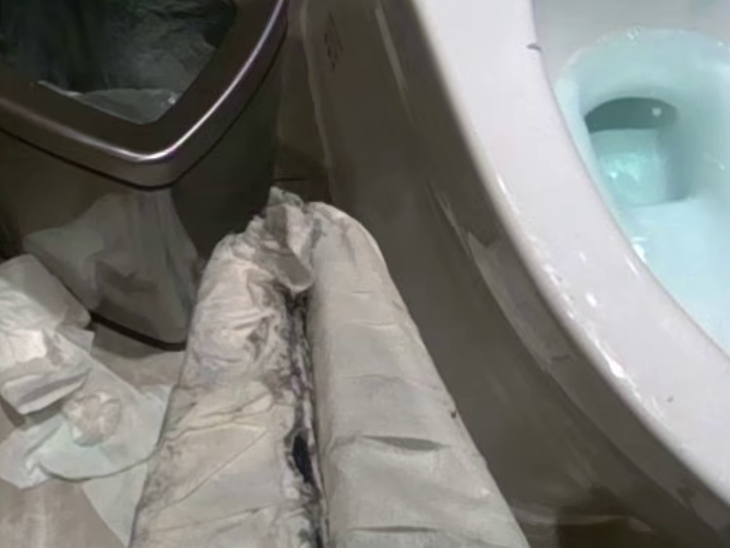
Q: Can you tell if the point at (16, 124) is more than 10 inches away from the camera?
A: yep
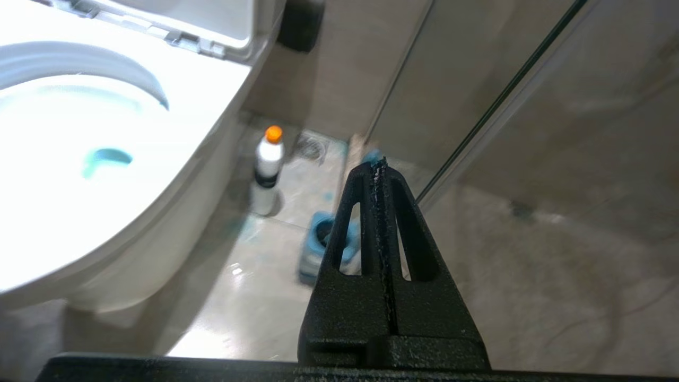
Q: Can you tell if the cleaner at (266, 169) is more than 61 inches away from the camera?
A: nope
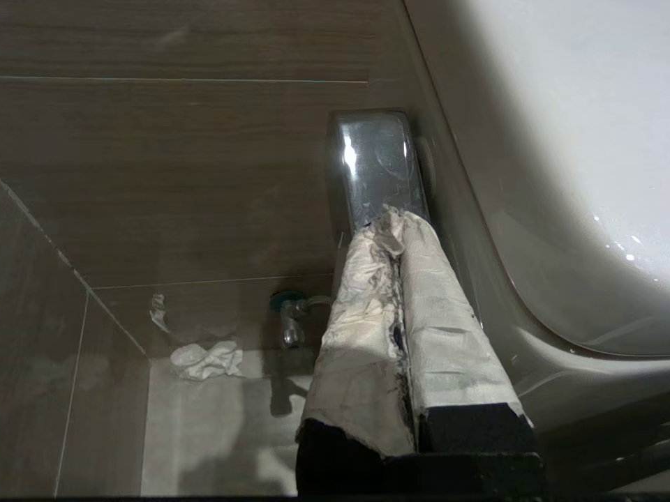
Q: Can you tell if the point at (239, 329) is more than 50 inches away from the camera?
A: nope
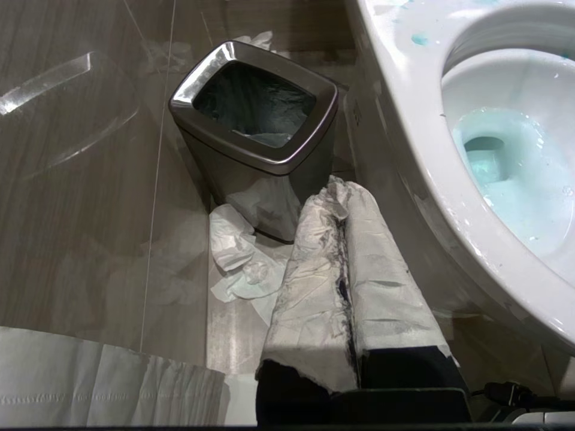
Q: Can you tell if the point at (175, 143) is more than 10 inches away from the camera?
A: yep
